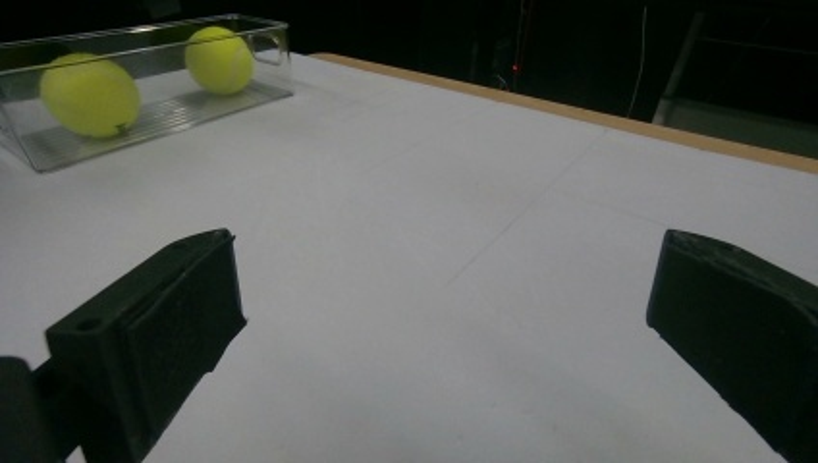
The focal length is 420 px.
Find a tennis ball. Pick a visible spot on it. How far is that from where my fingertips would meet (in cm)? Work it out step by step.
Where the fingertips would meet: pixel (441, 255), depth ~ 11.2 cm
Tennis ball: pixel (89, 91), depth ~ 31.1 cm
Forward = object depth - fingertip depth = 31.1 - 11.2 = 19.9 cm
Right of the fingertips ~ -24.7 cm
Down from the fingertips ~ -11.1 cm
Total distance = sqrt(forward**2 + right**2 + down**2) = sqrt(19.9**2 + (-24.7)**2 + (-11.1)**2) = 33.6 cm
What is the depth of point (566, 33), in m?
1.55
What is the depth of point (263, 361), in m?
0.18
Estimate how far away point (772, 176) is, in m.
0.32
